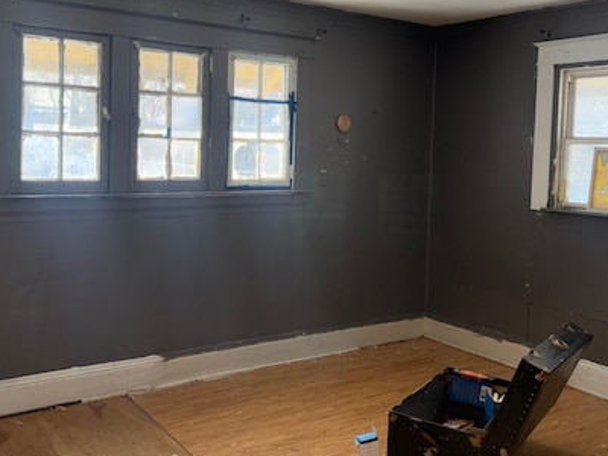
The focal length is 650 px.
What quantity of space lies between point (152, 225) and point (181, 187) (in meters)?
0.29

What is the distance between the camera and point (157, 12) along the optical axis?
361 cm

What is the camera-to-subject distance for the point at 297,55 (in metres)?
4.24

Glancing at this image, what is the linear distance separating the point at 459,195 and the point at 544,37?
127cm

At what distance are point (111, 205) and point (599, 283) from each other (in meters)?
2.95

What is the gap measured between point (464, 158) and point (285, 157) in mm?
1389

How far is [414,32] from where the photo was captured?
481cm

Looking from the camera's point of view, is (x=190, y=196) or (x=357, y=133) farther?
(x=357, y=133)

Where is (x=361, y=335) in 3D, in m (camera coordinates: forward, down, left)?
(4.81, 0.77, -0.41)

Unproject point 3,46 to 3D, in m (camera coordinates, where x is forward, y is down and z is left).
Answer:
(3.16, -0.92, 1.51)

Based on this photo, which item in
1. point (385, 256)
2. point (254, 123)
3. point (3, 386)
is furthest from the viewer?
point (385, 256)

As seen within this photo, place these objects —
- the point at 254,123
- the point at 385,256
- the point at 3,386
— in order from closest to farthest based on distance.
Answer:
the point at 3,386
the point at 254,123
the point at 385,256

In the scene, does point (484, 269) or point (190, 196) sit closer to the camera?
point (190, 196)

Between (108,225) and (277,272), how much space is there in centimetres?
121

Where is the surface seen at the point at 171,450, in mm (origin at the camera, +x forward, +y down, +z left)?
(3144, 1047, 631)

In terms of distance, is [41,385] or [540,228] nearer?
[41,385]

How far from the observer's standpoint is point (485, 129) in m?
4.61

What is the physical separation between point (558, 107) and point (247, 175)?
2.05 m

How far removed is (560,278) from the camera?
167 inches

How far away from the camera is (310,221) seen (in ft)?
14.7

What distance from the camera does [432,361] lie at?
461 cm

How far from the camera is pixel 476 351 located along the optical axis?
188 inches

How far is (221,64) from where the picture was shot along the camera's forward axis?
3.90 meters
